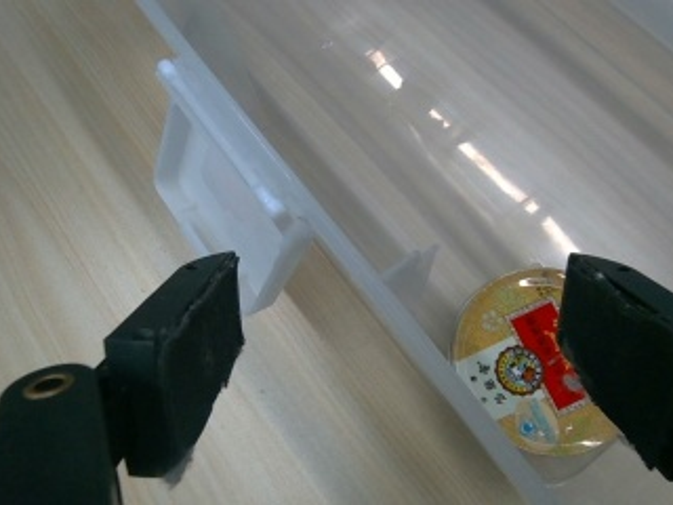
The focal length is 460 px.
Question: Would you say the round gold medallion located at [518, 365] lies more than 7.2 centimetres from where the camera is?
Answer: yes

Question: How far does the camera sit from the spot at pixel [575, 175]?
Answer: 21.6 centimetres

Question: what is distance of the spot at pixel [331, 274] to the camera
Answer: 21.6 centimetres

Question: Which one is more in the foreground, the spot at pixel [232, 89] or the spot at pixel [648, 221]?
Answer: the spot at pixel [648, 221]

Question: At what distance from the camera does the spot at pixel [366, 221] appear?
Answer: 22.1 centimetres

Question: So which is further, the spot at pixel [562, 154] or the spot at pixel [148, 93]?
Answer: the spot at pixel [148, 93]

